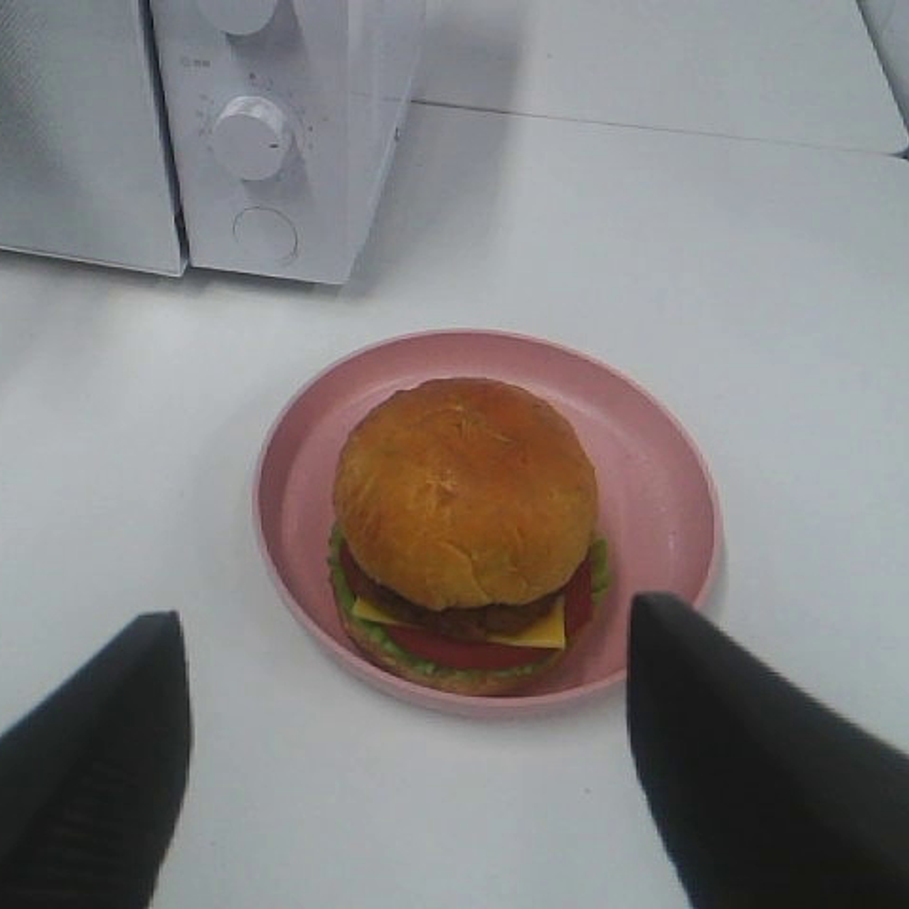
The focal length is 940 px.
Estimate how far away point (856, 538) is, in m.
0.45
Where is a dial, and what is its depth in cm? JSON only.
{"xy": [250, 133], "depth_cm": 45.2}
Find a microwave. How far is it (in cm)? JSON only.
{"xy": [161, 137], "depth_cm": 48.2}
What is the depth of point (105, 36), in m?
0.45
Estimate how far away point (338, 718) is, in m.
0.38
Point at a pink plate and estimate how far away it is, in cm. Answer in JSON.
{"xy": [658, 521], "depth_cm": 43.6}
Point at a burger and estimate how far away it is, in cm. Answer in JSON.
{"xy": [468, 576], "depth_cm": 33.6}
